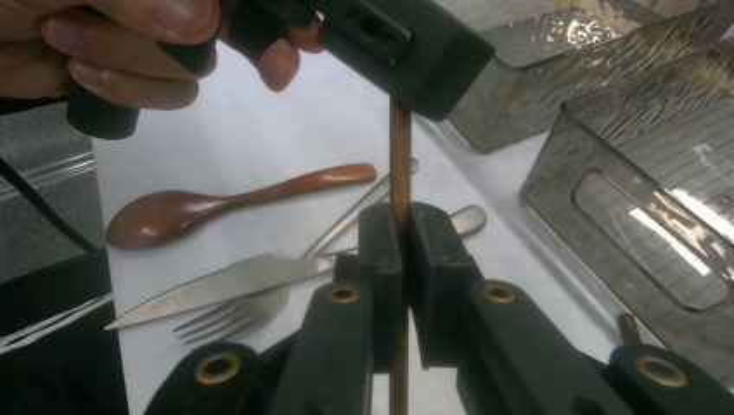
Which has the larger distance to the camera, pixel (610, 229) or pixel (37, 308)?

pixel (37, 308)

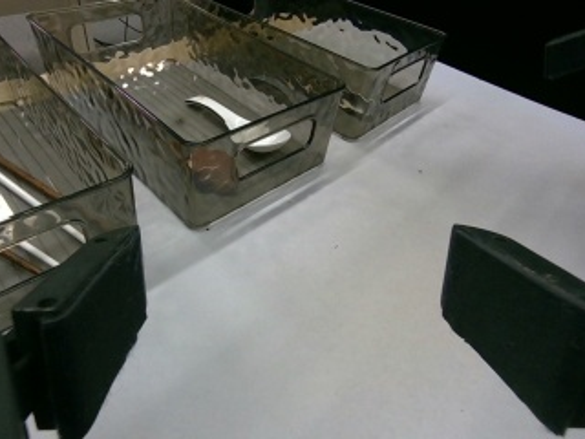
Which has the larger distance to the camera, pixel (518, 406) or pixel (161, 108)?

pixel (161, 108)

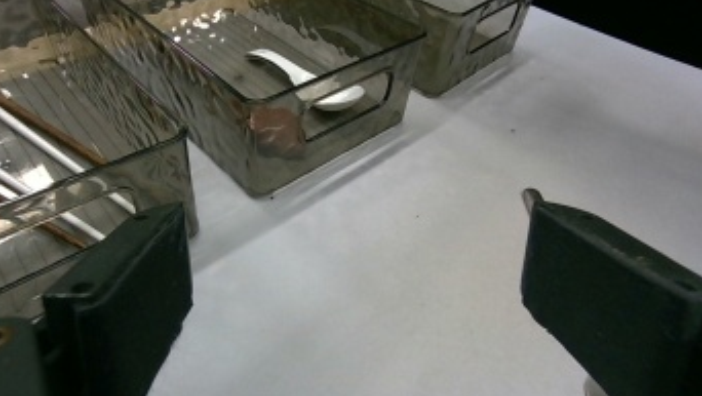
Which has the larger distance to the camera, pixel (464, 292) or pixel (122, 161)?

pixel (464, 292)

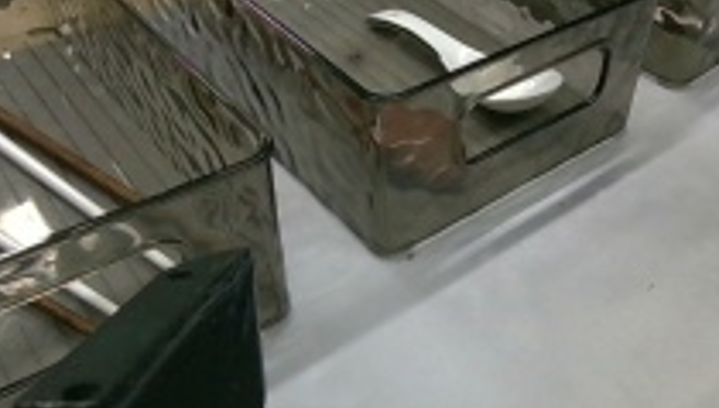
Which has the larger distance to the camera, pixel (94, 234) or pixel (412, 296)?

pixel (412, 296)

